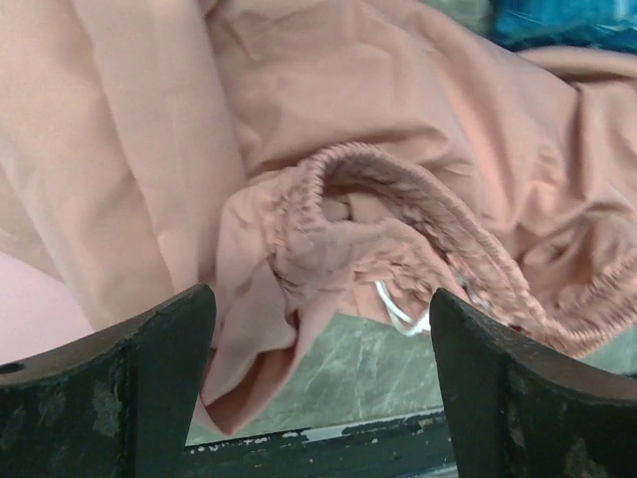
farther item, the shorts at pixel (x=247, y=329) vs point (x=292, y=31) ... Point (x=292, y=31).
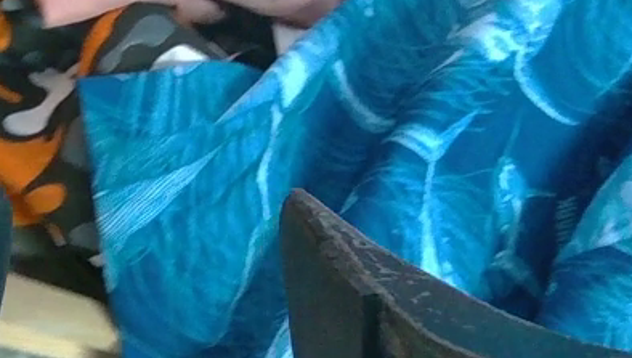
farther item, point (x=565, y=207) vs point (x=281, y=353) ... Point (x=565, y=207).
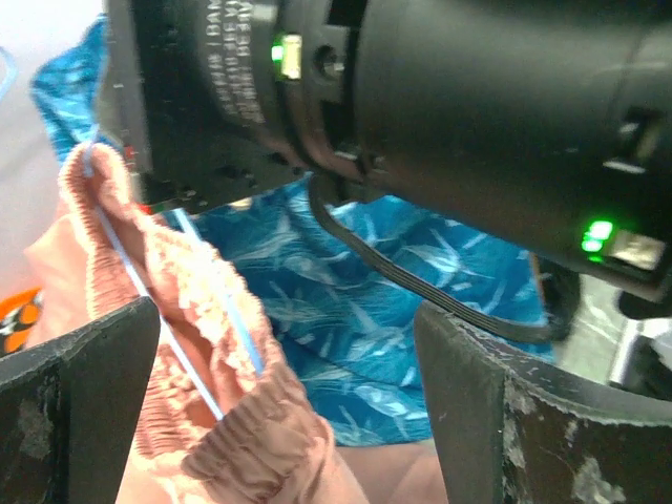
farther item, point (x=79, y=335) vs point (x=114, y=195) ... Point (x=114, y=195).
